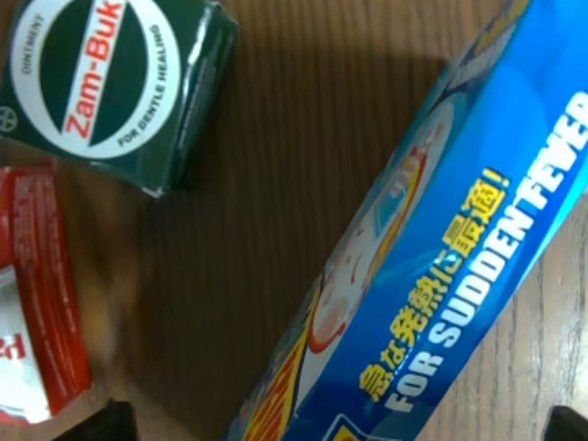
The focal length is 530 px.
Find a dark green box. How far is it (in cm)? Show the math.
Position in the image: (121, 38)
Endpoints: (10, 32), (207, 107)
Span in the image = sqrt((207 - 10)^2 + (107 - 32)^2) = 211 px
Actual span ≈ 6.3 cm
Depth = focal length * actual span / span in the image = 530 * 6.3 / 211 = 15.8 cm
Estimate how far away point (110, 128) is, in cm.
16.6
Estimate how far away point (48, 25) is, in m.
0.16
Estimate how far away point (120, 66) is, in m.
0.16
